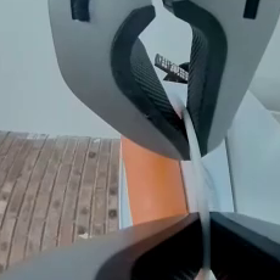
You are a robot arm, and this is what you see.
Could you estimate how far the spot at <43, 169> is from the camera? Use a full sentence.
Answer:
Along the camera's viewing axis, the spot at <43, 169> is 34.0 inches out.
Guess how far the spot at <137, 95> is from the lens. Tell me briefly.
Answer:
The depth of the spot at <137, 95> is 3.9 inches.
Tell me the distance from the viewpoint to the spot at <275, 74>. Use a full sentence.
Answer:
The z-distance from the camera to the spot at <275, 74> is 28.8 inches.
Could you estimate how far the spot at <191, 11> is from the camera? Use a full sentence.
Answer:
From the viewpoint of this photo, the spot at <191, 11> is 2.8 inches away.
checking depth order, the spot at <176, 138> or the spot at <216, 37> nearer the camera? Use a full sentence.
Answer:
From the camera's viewpoint, the closer of the spot at <176, 138> and the spot at <216, 37> is the spot at <216, 37>.
